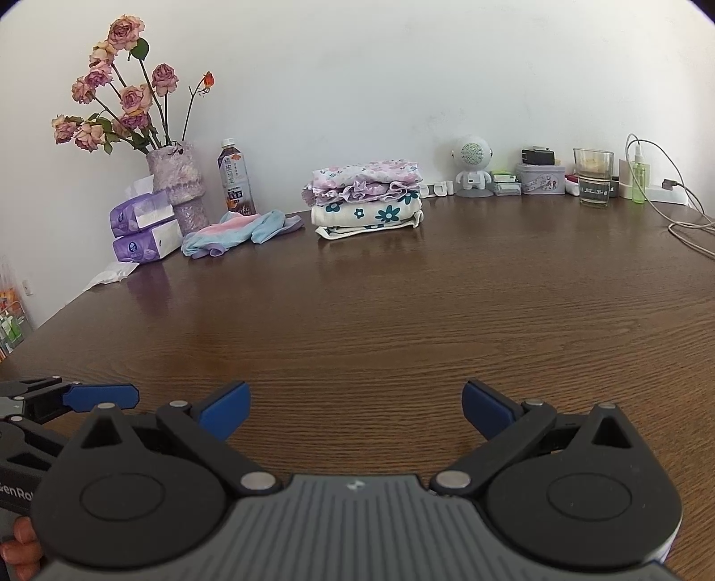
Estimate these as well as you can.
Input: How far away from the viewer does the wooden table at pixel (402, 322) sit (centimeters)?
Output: Around 26.0 centimeters.
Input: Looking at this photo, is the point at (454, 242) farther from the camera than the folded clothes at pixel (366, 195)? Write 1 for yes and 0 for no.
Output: 0
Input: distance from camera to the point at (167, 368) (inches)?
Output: Around 9.9 inches.
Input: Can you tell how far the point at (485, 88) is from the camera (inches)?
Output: Around 23.3 inches.
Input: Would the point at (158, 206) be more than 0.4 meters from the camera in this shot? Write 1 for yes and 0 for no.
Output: 1
